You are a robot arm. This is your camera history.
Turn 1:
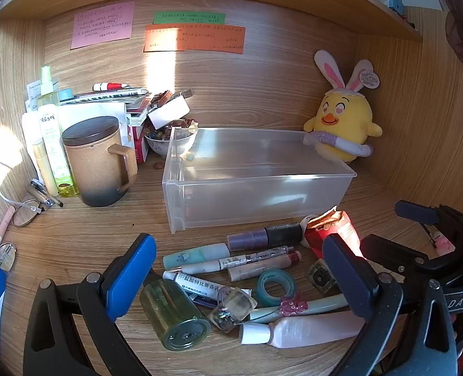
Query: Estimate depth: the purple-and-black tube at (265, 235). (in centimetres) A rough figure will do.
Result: 22 cm
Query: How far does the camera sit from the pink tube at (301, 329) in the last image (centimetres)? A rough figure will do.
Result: 13 cm
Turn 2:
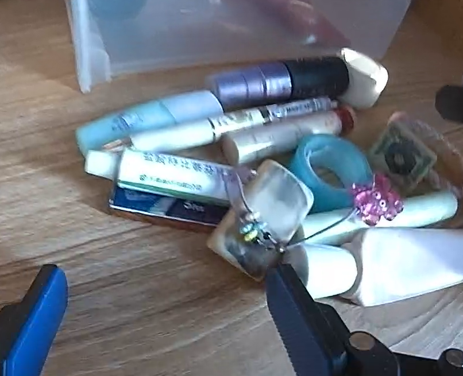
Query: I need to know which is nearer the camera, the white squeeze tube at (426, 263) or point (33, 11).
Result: the white squeeze tube at (426, 263)
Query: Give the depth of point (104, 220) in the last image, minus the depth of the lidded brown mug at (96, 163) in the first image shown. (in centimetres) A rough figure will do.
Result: -8 cm
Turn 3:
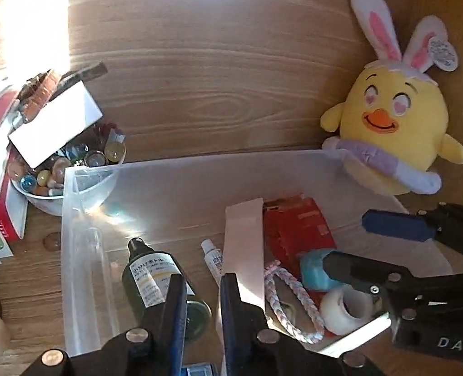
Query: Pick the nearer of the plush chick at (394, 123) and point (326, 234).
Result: point (326, 234)
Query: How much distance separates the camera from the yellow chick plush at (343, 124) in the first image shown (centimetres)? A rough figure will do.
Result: 36 cm
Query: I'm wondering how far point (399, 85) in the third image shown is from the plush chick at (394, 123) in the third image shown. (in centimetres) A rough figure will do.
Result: 5 cm
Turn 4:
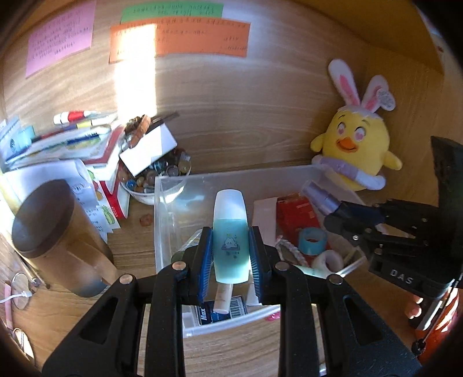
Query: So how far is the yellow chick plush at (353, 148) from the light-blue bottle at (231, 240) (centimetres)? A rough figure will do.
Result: 30 cm
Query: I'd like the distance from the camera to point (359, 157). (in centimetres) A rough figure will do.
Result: 26 cm
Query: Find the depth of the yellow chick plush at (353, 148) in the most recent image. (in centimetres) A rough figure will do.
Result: 27 cm
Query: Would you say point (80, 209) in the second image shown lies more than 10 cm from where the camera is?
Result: yes
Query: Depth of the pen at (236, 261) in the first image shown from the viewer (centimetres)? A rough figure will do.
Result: 20 cm
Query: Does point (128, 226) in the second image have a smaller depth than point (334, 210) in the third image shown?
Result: yes
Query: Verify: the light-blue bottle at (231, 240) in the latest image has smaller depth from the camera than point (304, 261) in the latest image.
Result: yes
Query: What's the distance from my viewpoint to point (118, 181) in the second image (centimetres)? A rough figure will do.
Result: 13 cm
